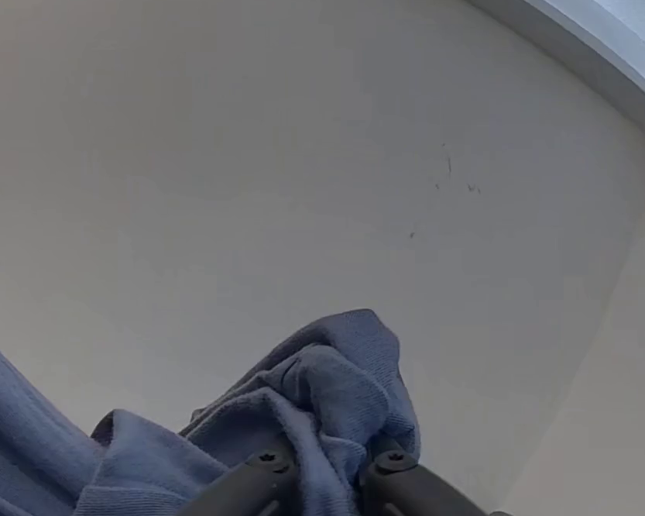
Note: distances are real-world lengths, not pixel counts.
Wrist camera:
Prompt: What's the as-the-crow-flies distance from the point at <491, 174> to the point at <512, 18>?
Response: about 58 cm

Prompt: How far away from the viewer does the point at <621, 194> sit?
Response: about 123 cm

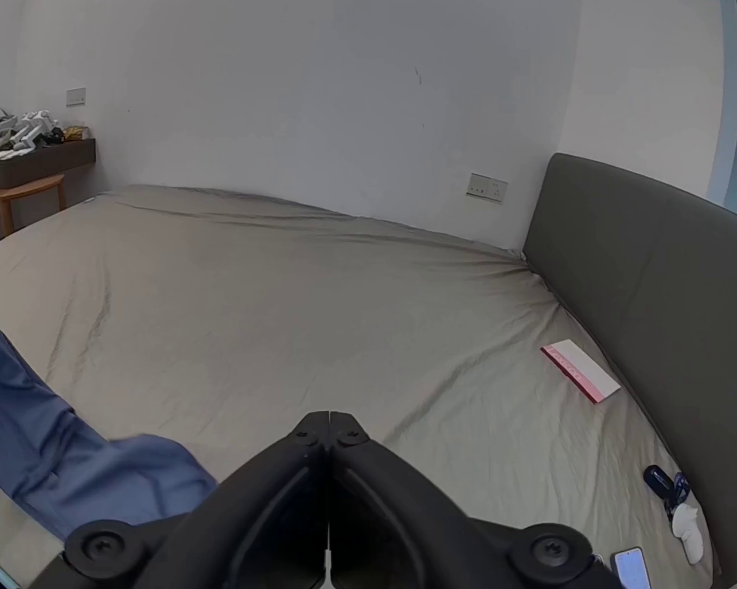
Prompt: What's the as-the-crow-flies distance from the point at <554, 214> to the point at <439, 94>?
Response: about 67 cm

Prompt: How far away from the viewer does the point at <554, 214> sit?
Response: about 117 cm

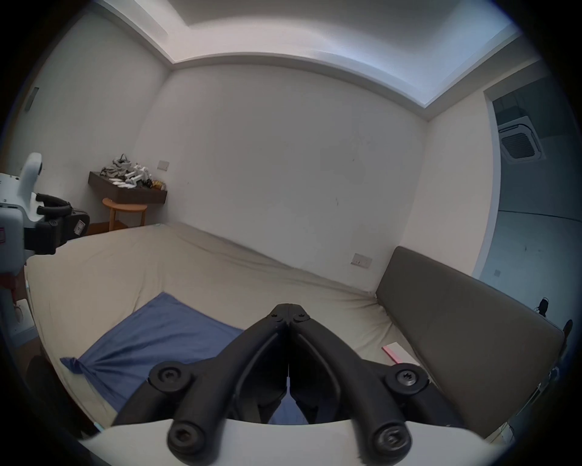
Prompt: What's the as-the-crow-flies distance from the point at <307, 354> to the point at <361, 241>?
Response: about 145 cm

Prompt: How far away from the viewer does the point at <268, 241> sit?
Response: about 145 cm

